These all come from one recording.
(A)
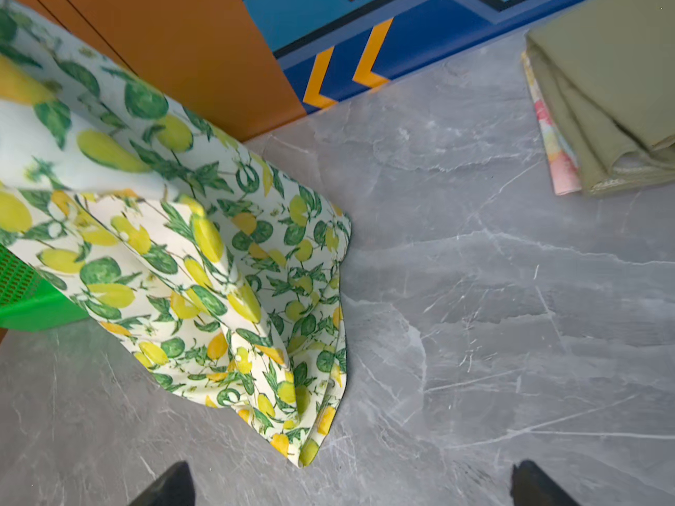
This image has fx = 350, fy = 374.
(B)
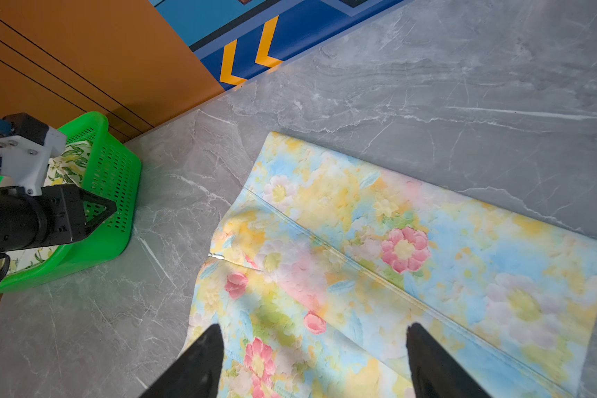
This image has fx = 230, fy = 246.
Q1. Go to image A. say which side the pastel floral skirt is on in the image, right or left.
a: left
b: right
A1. a

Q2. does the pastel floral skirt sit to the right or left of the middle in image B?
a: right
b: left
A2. a

